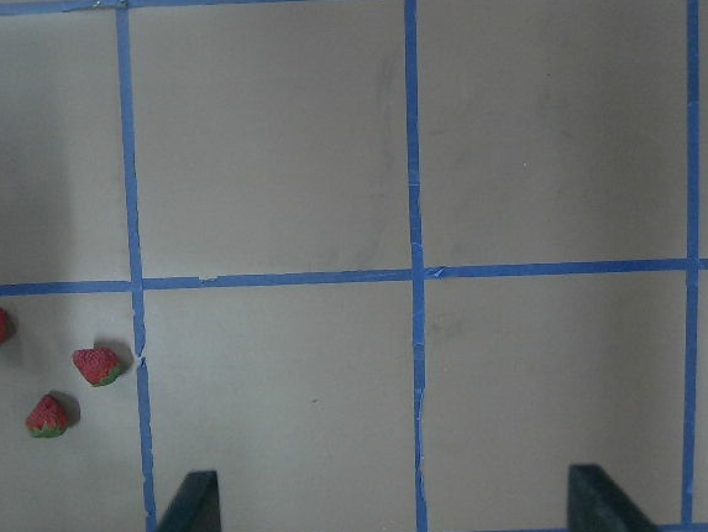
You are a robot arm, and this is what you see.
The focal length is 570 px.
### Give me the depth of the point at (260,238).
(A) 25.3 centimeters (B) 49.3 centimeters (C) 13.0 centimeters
B

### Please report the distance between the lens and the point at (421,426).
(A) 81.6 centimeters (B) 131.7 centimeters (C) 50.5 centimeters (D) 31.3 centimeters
C

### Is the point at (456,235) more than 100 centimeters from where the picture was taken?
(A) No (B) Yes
A

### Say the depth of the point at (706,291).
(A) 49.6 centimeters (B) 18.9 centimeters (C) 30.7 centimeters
A

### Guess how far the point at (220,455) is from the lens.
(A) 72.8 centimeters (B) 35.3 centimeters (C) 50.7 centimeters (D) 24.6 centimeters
C

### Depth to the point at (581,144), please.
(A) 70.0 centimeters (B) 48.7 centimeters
B

